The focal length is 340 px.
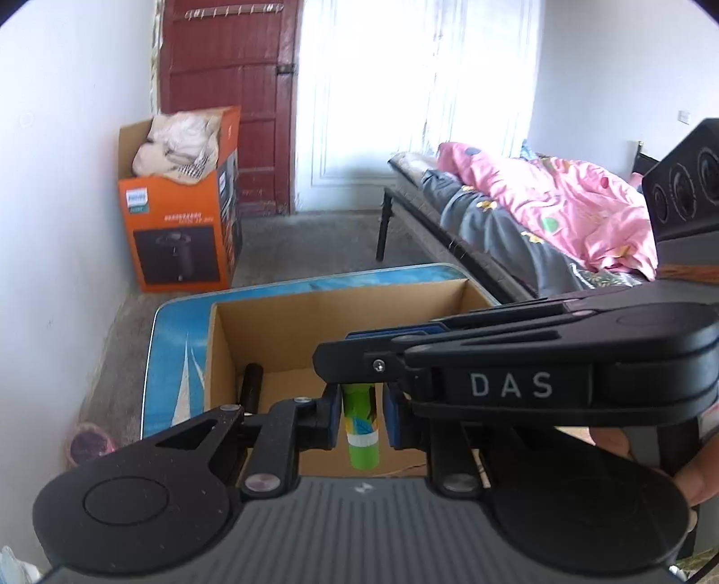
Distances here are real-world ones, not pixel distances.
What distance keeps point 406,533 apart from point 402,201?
1.378 metres

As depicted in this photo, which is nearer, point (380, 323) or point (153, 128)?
point (380, 323)

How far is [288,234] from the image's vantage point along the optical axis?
184.4 cm

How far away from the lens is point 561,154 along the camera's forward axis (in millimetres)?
2351

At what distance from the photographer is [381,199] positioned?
86.02 inches

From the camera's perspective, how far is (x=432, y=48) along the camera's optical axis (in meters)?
1.648

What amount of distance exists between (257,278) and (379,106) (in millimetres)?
1326

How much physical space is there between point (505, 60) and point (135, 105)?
7.840ft

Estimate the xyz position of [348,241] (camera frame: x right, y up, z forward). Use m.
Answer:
(-0.075, 0.359, 1.822)

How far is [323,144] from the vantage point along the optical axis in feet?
6.227

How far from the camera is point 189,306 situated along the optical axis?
50.2 centimetres

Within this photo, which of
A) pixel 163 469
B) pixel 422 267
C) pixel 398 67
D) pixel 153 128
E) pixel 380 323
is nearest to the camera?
pixel 163 469

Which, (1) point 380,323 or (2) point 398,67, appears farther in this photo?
(2) point 398,67

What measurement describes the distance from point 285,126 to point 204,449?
6.770ft

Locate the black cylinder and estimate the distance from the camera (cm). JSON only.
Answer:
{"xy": [252, 382], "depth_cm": 36.6}

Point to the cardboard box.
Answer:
[223, 355]

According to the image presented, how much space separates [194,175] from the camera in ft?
3.422

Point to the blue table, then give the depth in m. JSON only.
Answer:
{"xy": [173, 360], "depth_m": 0.406}

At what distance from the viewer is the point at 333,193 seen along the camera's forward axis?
2086 millimetres

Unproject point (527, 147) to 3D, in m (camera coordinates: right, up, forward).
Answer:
(1.323, 1.278, 2.230)
